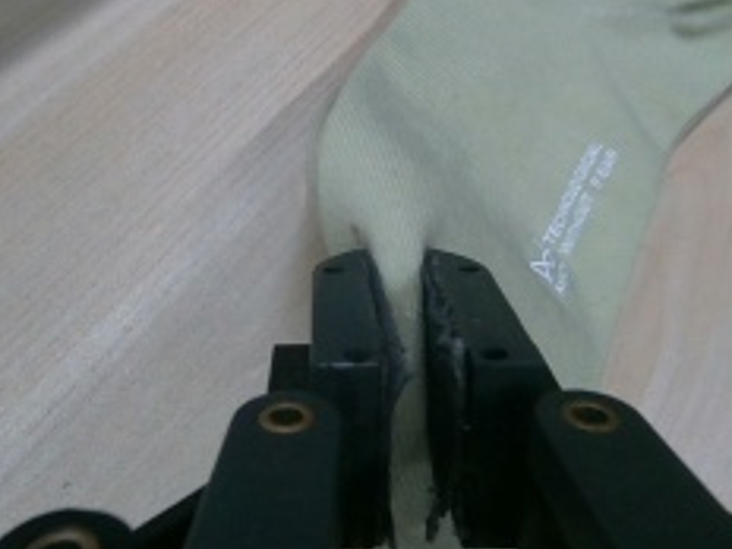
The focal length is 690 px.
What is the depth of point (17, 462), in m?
0.125
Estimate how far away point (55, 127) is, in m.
0.152
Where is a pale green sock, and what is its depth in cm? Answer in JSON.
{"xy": [569, 39], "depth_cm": 17.7}
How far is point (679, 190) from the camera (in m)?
0.175
